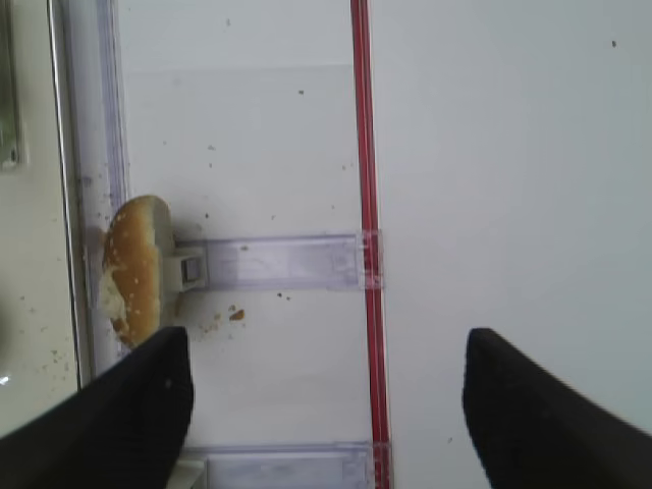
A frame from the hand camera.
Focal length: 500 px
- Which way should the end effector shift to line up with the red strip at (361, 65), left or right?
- Right.
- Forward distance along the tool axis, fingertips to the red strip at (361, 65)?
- Something like 23.2 centimeters.
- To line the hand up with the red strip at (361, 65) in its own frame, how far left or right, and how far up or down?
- Move the gripper 2.2 centimeters right and 5.4 centimeters up.
